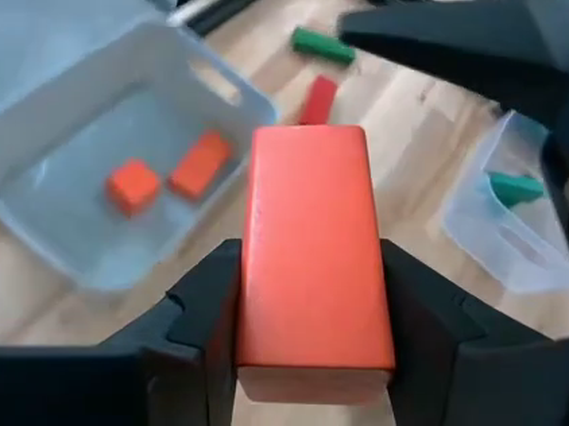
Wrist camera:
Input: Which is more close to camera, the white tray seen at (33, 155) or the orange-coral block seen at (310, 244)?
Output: That's the orange-coral block.
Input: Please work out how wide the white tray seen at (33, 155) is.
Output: Something like 19.9cm.
